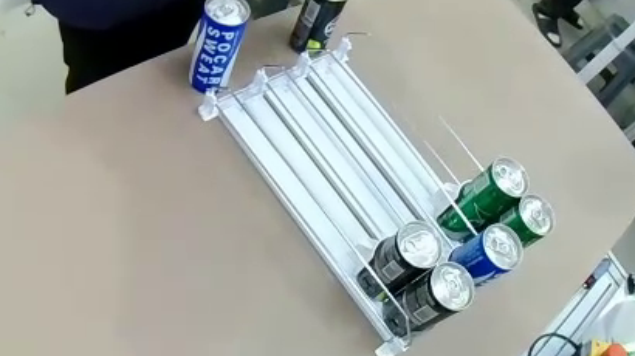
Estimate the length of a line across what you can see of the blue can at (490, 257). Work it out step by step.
Real size ~ 4.9 cm
Edge pixels: (476, 236), (502, 275)
Size in pixels = sqrt((502 - 476)**2 + (275 - 236)**2) = 47 px
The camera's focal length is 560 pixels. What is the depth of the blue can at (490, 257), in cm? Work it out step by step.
Distance from the camera = focal length * real size / size in pixels = 560 * 4.9 / 47 = 58.4 cm
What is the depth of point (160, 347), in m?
0.55
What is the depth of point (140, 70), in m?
0.66
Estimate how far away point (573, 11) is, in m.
2.57
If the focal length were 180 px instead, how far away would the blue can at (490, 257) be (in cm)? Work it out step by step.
Distance from the camera = focal length * real size / size in pixels = 180 * 4.9 / 47 = 18.8 cm
